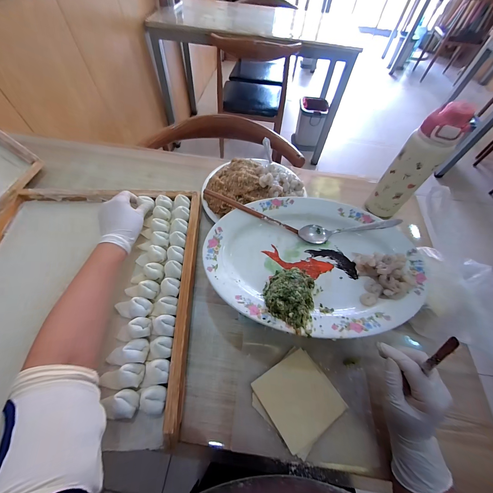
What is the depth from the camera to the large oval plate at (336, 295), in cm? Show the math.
Edges: (201, 248), (426, 292)
Actual span parallel to the image plane ≈ 37.4 cm
Apparent span = √((426 − 201)² + (292 − 248)²) = 229 px
Focal length ≈ 230 px
Depth = focal length × actual span / apparent span = 230 × 37.4 / 229 = 37.6 cm
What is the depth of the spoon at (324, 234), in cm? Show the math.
Edges: (298, 231), (400, 224)
Actual span parallel to the image plane ≈ 18.2 cm
Apparent span = √((400 − 298)² + (231 − 224)²) = 102 px
Depth = focal length × actual span / apparent span = 230 × 18.2 / 102 = 41.0 cm
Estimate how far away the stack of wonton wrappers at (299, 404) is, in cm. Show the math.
Edges: (252, 382), (309, 452)
Actual span parallel to the image plane ≈ 13.6 cm
Apparent span = √((309 − 252)² + (452 − 382)²) = 90 px
Depth = focal length × actual span / apparent span = 230 × 13.6 / 90 = 34.8 cm
